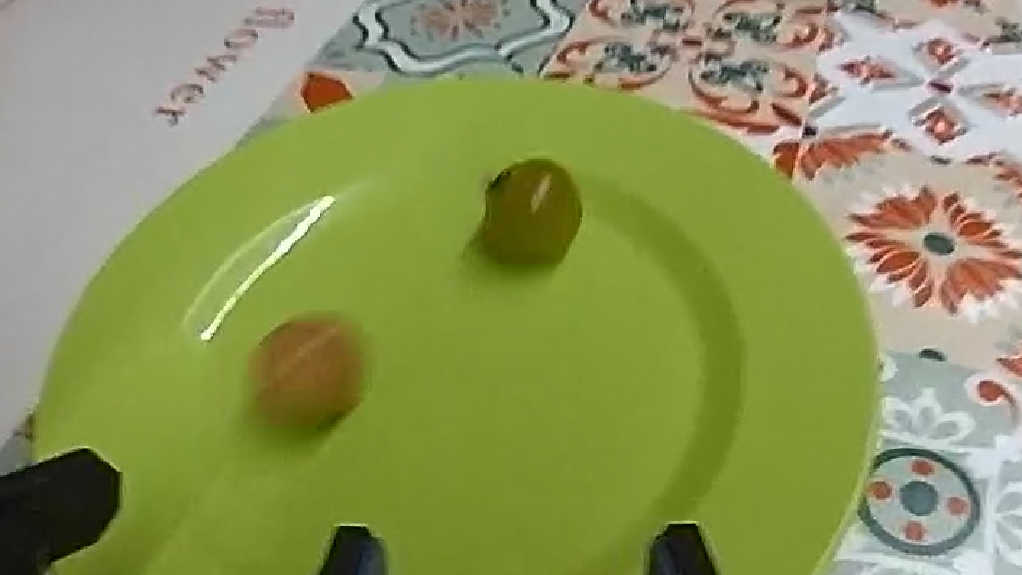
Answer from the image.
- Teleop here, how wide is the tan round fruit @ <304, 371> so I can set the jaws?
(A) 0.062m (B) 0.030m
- (B)
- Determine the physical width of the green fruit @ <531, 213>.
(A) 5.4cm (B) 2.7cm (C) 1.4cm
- (B)
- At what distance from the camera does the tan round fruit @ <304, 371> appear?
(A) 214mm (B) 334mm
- (A)
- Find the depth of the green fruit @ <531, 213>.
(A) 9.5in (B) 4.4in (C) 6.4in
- (A)
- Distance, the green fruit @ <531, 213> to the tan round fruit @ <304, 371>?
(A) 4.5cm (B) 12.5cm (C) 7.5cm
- (C)
